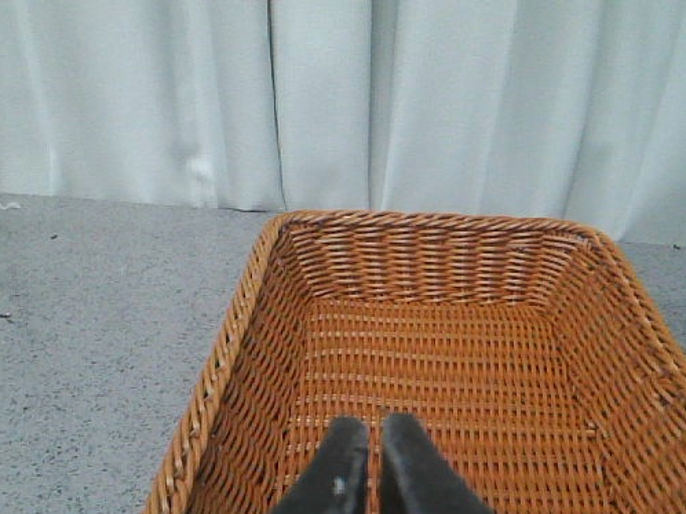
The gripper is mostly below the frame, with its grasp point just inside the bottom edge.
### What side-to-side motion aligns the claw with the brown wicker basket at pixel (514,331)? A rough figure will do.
I'd say 10cm right.

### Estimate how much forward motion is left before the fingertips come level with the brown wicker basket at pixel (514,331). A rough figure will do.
That'd be 33cm.

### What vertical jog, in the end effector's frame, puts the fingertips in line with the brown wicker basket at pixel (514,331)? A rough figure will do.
It's 11cm down in the gripper's frame.

